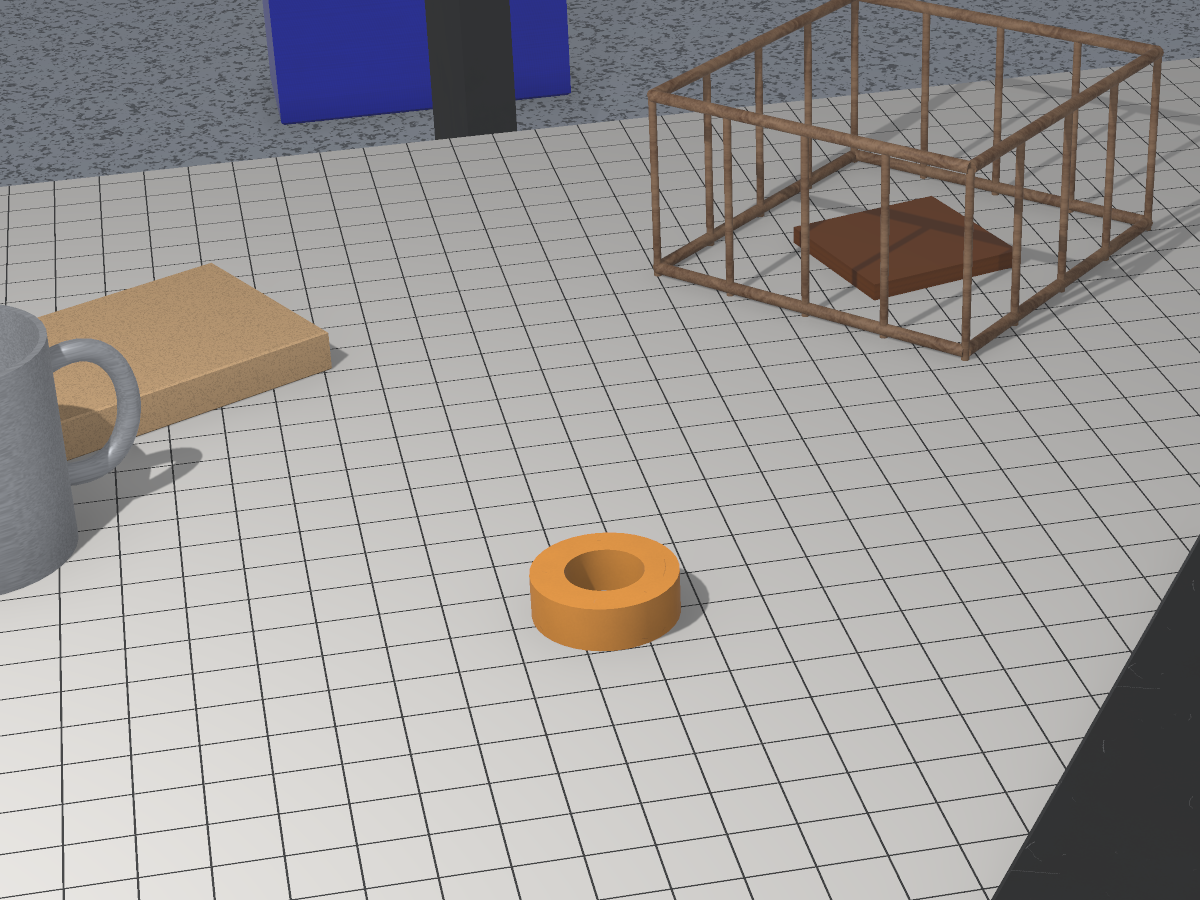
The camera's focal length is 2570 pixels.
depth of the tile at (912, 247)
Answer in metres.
1.31

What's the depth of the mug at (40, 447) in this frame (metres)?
1.05

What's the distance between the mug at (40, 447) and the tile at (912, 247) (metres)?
0.48

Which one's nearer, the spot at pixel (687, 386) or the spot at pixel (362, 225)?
spot at pixel (687, 386)

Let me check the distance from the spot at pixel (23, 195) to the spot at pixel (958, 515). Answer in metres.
0.62

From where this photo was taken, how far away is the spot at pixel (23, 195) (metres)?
1.45

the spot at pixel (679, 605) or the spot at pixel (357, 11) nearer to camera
spot at pixel (679, 605)

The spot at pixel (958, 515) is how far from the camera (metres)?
1.08

